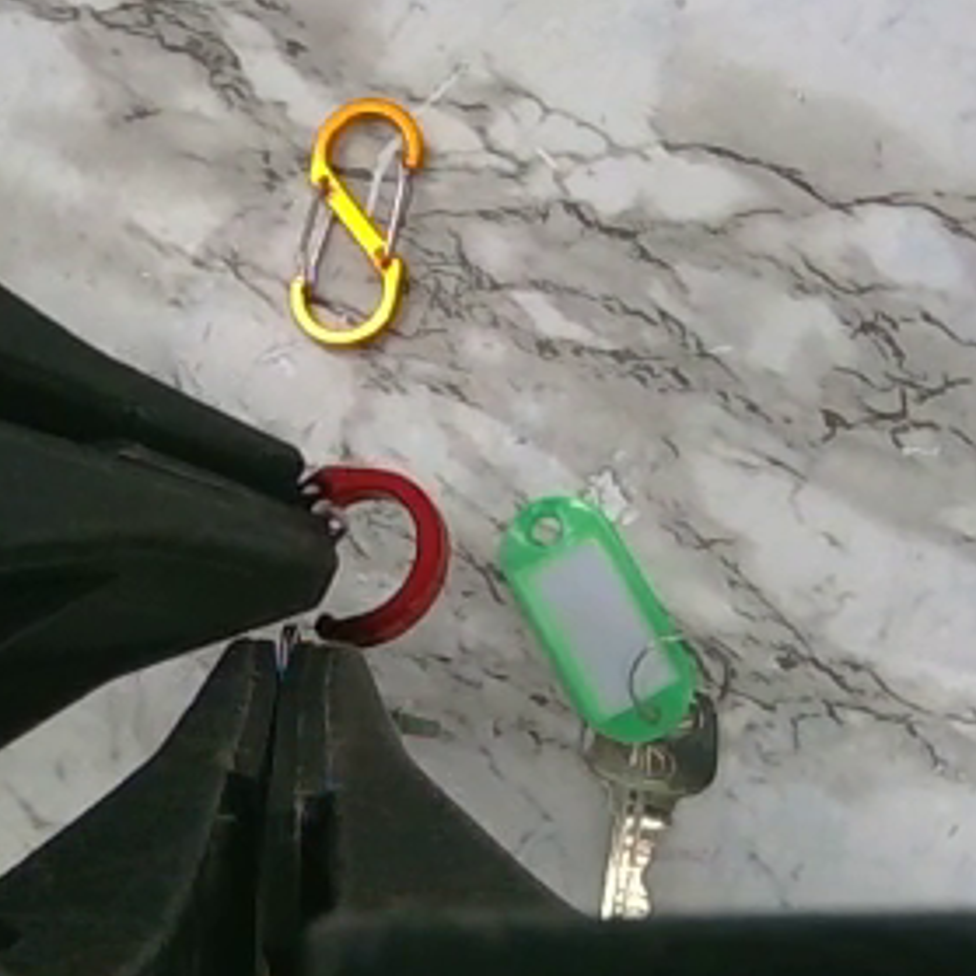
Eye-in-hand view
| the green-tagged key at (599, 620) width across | 0.022 metres. |
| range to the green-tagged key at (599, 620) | 0.252 metres. |
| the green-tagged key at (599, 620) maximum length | 0.049 metres. |
